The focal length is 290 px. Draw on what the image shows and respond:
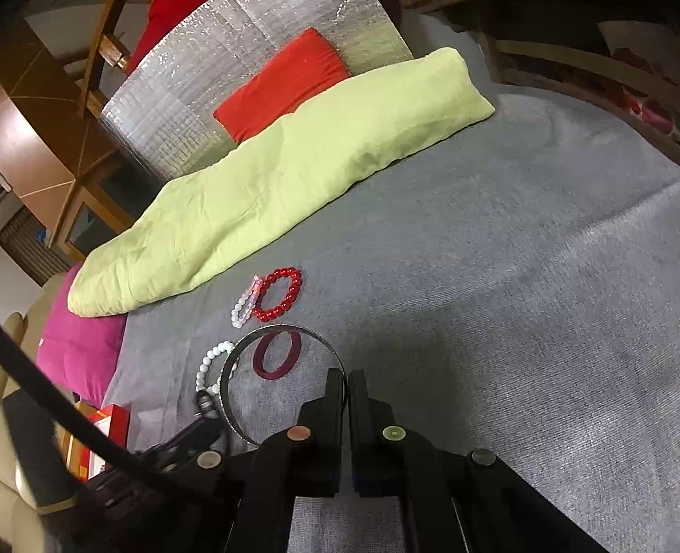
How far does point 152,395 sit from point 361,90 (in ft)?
1.68

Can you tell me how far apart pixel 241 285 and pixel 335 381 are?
0.28 m

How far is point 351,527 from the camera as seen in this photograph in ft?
0.38

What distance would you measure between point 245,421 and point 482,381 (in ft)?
0.60

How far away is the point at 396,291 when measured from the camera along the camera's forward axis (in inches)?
8.47

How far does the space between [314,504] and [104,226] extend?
1140mm

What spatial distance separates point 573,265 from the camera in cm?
14.6

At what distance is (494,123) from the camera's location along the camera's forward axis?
28.8 centimetres

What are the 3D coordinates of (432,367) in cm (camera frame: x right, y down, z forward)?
(5.7, 5.4, 16.3)

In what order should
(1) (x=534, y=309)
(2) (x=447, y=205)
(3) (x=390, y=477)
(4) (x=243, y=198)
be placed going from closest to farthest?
(3) (x=390, y=477)
(1) (x=534, y=309)
(2) (x=447, y=205)
(4) (x=243, y=198)

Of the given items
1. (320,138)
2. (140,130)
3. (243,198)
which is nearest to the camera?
(320,138)

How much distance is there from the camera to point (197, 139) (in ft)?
2.78

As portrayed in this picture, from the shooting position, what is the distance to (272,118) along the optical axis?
0.73 m

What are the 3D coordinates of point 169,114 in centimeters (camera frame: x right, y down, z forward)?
(-58.3, -57.4, 75.7)

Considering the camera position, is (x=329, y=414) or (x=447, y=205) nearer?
(x=329, y=414)

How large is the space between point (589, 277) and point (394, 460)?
16.8 cm

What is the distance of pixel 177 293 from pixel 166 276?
0.05 m

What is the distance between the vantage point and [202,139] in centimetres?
85.3

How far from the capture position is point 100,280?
0.44m

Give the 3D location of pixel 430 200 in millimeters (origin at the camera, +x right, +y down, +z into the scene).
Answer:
(87, -74, 261)

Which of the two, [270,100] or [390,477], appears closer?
[390,477]

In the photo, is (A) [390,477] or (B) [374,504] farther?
(B) [374,504]

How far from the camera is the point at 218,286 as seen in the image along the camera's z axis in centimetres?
39.8
